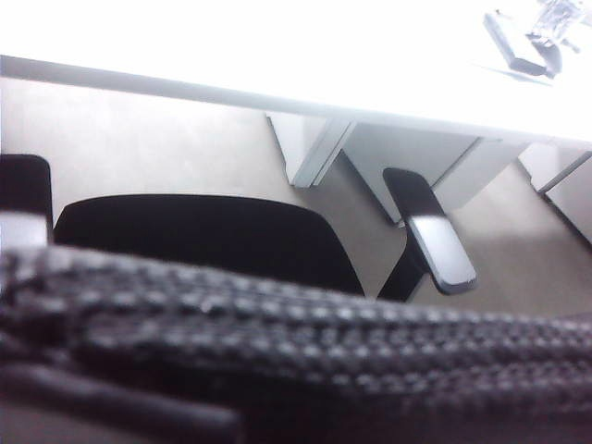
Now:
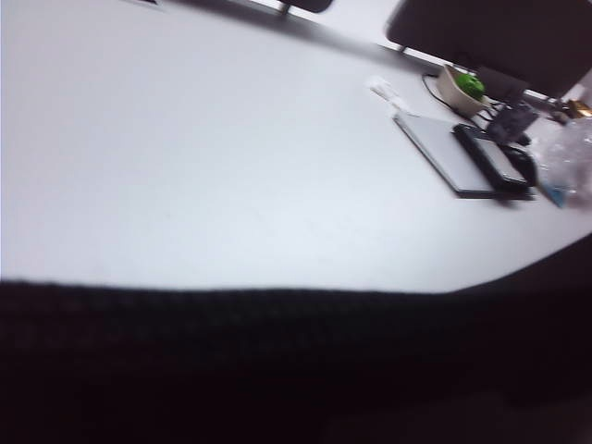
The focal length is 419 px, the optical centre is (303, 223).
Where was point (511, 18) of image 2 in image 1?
out of view
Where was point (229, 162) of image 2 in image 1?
out of view
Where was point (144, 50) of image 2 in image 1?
out of view
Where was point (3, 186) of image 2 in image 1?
out of view
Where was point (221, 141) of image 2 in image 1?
out of view
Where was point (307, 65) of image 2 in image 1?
out of view
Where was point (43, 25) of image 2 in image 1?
out of view
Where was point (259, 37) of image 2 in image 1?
out of view
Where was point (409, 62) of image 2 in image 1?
out of view
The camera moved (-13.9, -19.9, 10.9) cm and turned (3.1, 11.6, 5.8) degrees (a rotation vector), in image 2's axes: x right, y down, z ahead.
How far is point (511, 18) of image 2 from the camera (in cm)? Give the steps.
Match in image 1: out of view, so can't triangulate
Depth ~ 115.8 cm
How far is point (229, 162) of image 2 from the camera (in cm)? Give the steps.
Match in image 1: out of view, so can't triangulate
Depth ~ 46.9 cm
